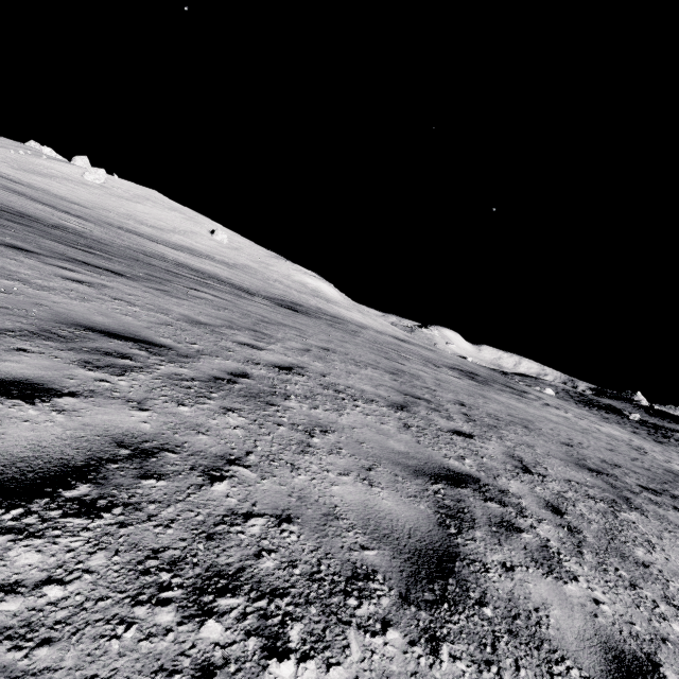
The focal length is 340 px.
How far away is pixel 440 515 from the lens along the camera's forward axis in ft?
9.17

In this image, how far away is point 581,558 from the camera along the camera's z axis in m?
3.01

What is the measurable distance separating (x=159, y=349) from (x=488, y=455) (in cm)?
489

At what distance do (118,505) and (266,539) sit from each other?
2.46 feet

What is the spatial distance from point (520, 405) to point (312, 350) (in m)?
12.8

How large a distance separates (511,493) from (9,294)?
6.35 m

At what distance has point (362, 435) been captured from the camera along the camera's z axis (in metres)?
3.93

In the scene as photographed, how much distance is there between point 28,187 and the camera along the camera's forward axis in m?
40.9

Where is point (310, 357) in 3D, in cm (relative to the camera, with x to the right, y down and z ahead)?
(-65, 39, 761)

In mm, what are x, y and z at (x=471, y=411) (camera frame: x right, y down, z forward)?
(3474, 1884, 8930)

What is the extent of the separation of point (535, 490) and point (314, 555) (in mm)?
3788

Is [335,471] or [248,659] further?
[335,471]

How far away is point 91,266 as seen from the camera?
819cm

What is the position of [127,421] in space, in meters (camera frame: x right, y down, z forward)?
(-1.48, 0.58, 2.38)

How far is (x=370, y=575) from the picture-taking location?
184cm

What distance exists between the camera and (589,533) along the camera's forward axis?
145 inches

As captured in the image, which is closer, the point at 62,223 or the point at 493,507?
the point at 493,507

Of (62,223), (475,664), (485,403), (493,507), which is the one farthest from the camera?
(62,223)

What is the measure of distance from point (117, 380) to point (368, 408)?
3.34 metres

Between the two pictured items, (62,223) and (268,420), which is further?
(62,223)

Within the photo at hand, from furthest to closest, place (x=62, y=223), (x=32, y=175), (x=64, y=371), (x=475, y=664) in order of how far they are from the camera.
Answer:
(x=32, y=175)
(x=62, y=223)
(x=64, y=371)
(x=475, y=664)

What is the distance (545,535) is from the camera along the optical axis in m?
3.20

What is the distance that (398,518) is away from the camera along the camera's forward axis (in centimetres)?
250
